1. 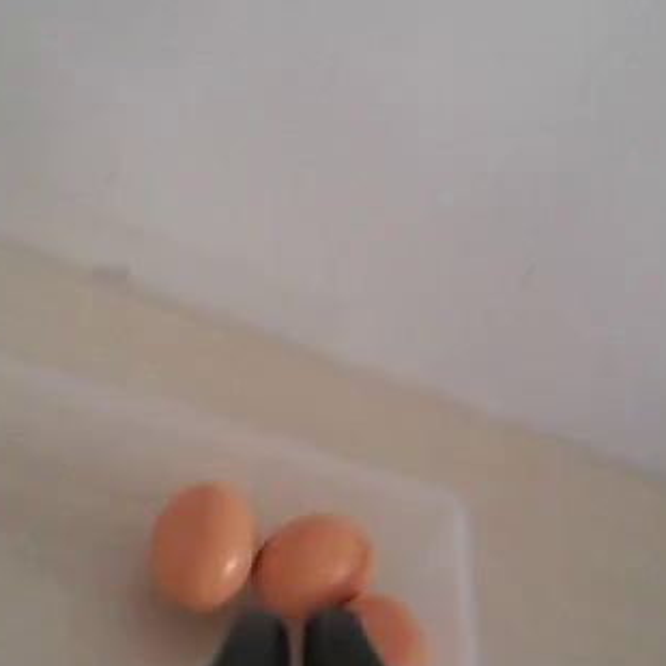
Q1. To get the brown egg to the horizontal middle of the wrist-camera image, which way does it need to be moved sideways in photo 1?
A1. right

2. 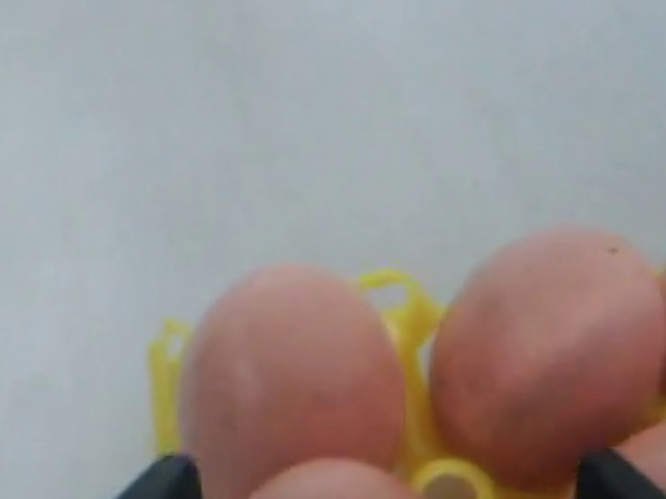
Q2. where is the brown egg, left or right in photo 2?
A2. right

